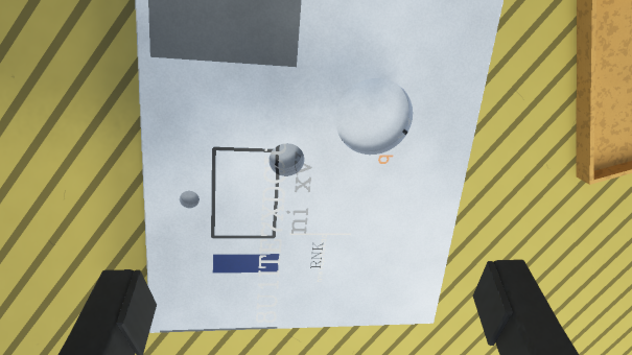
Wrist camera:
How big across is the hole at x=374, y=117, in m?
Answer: 0.034 m
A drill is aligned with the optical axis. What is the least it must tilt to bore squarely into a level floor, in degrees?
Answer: 25°
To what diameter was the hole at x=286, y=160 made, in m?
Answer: 0.015 m
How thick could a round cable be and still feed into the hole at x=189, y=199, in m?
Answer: 0.008 m
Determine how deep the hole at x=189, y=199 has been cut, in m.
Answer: 0.005 m
